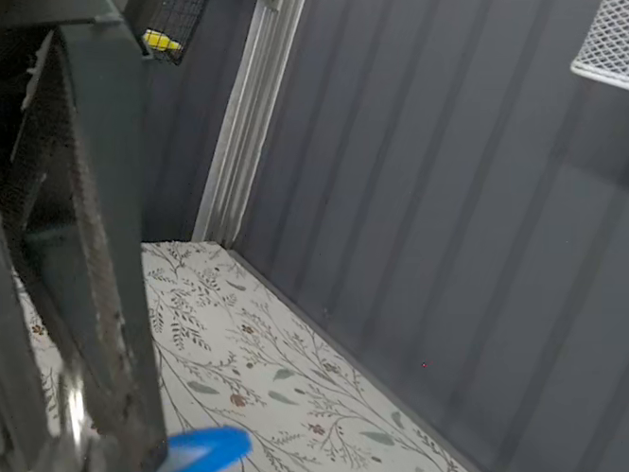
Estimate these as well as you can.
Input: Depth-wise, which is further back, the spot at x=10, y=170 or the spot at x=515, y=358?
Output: The spot at x=515, y=358
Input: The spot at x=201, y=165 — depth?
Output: 0.933 meters
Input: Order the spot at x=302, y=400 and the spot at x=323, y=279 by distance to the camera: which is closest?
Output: The spot at x=302, y=400
